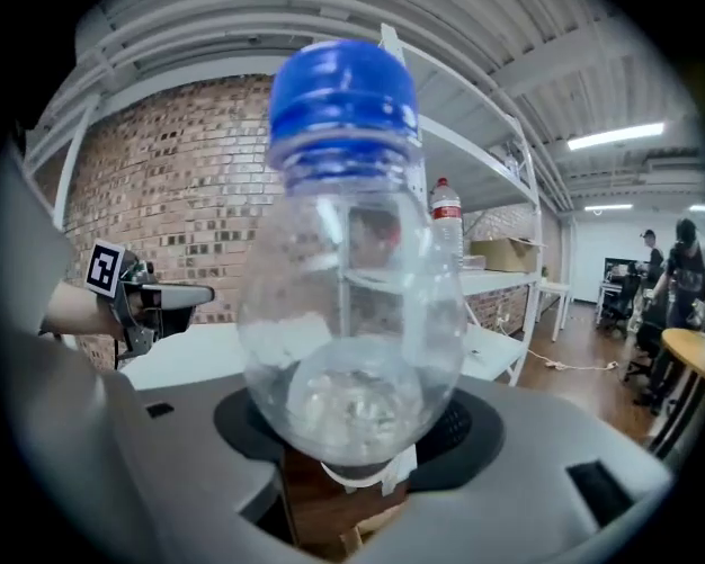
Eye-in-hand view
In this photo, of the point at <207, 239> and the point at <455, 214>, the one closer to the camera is the point at <455, 214>.
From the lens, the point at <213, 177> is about 0.654 m away.
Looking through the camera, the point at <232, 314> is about 0.776 m away.
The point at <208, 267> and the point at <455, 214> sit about 1.093 m from each other.
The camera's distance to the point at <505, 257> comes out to 0.522 m.
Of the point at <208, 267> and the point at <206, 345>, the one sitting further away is the point at <208, 267>.
